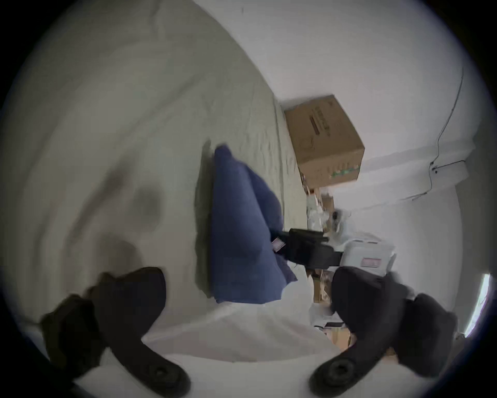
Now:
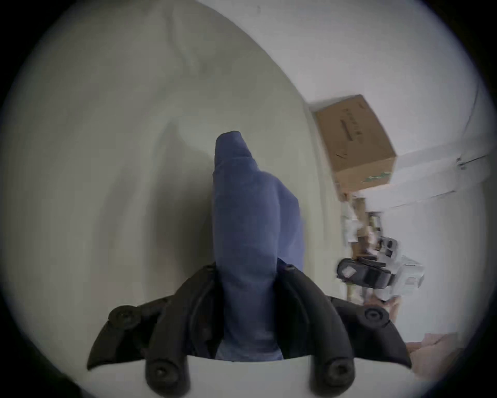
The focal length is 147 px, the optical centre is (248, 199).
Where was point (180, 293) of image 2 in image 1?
on the gripper
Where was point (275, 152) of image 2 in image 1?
[221, 100]
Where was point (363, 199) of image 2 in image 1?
[333, 197]
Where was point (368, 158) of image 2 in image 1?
[335, 150]
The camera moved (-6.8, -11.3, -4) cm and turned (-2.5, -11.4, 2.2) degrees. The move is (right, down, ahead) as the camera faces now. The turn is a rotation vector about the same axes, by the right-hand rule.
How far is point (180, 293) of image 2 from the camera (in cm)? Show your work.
Same point in image 1: it moves with the camera, so can't triangulate
Depth ≈ 6.2 cm
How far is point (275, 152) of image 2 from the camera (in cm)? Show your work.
Same point in image 1: (221, 100)
Lens distortion: too large to triangulate
Depth ≈ 28.7 cm
